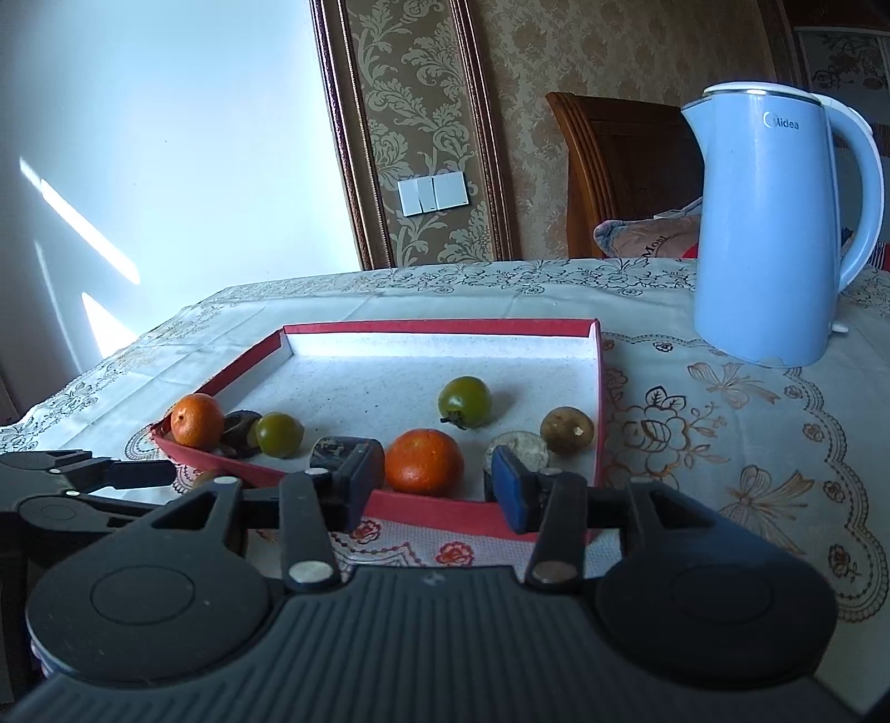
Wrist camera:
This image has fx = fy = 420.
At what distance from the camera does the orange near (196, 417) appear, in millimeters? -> Looks like 254 mm.
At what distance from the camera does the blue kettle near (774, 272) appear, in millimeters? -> Looks like 241 mm.
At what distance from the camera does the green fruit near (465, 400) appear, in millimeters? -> Looks like 260 mm.
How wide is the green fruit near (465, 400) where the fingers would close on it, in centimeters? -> That'd be about 3 cm.
